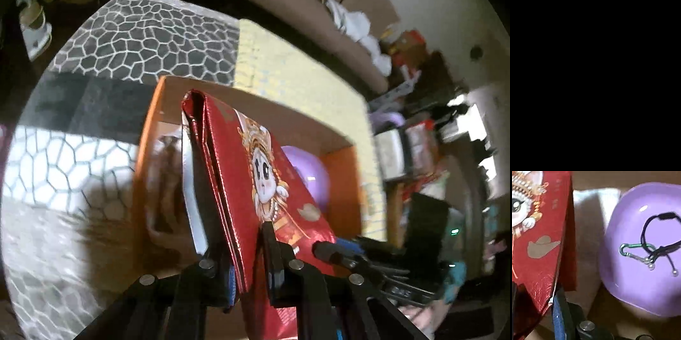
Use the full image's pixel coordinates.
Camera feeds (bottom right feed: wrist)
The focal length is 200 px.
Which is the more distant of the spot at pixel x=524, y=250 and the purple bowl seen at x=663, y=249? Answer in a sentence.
The purple bowl seen at x=663, y=249 is deeper.
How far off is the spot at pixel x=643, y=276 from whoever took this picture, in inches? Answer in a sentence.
The camera is 7.7 inches from the spot at pixel x=643, y=276.
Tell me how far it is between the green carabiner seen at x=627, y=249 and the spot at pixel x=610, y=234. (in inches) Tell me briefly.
1.0 inches
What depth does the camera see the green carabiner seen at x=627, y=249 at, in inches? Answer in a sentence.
It's about 8.2 inches away.
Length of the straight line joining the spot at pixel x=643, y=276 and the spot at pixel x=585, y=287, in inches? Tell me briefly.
Around 2.6 inches.
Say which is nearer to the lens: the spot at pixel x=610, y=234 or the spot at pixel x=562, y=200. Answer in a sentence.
The spot at pixel x=562, y=200 is nearer the lens.
